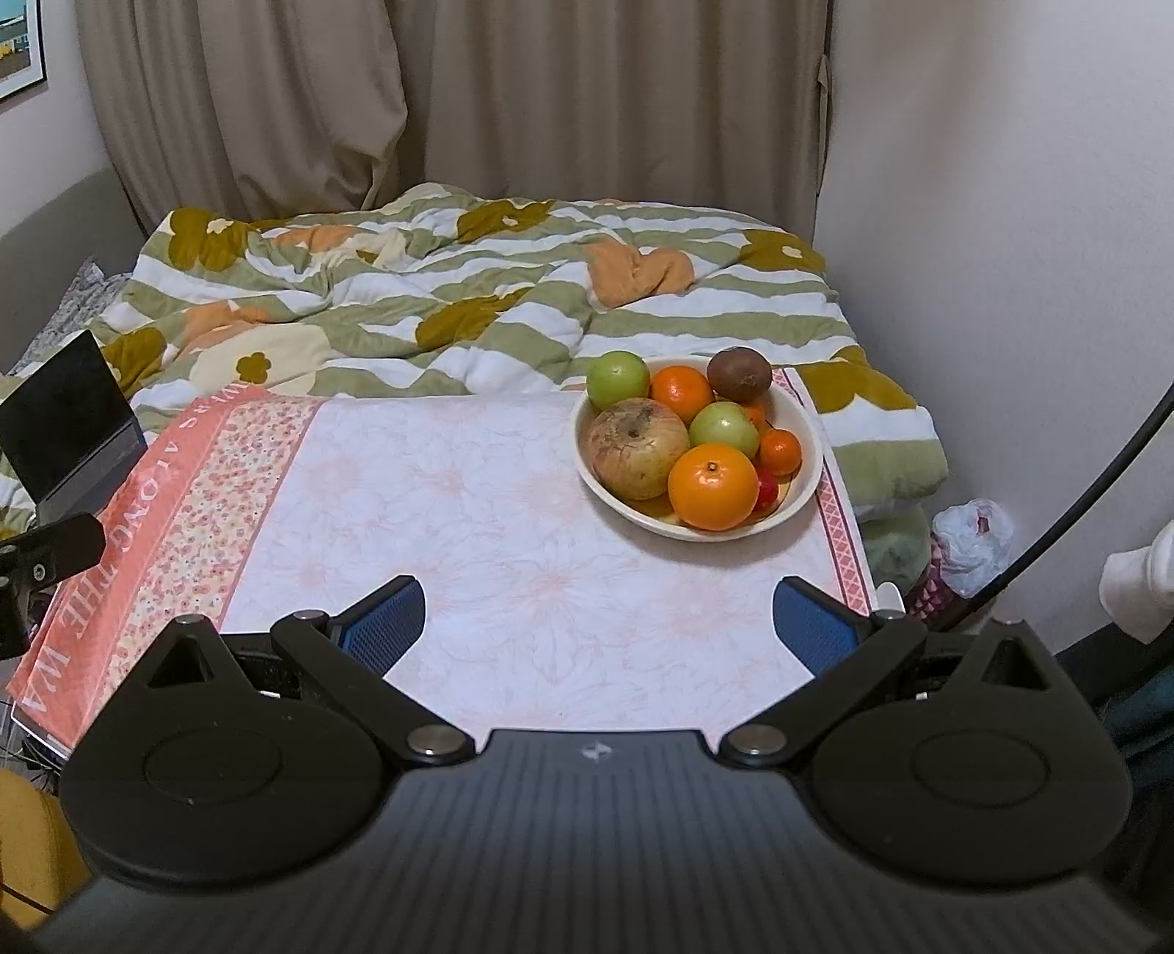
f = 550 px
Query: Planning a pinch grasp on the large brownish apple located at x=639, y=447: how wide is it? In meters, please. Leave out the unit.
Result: 0.068
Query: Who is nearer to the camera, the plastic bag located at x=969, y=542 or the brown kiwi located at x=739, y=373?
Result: brown kiwi
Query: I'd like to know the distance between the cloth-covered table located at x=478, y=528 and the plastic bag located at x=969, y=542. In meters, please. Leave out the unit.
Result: 0.727
